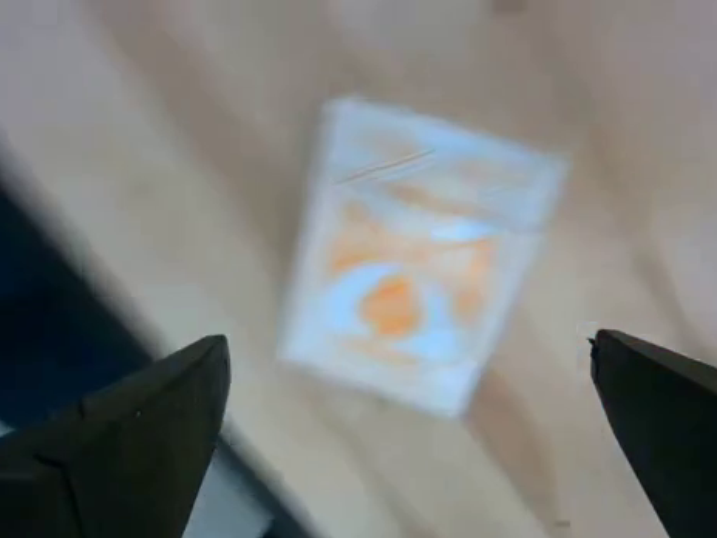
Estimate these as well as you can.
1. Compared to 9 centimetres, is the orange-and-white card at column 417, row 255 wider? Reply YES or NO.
NO
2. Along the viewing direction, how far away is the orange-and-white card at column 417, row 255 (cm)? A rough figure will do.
Roughly 15 centimetres.
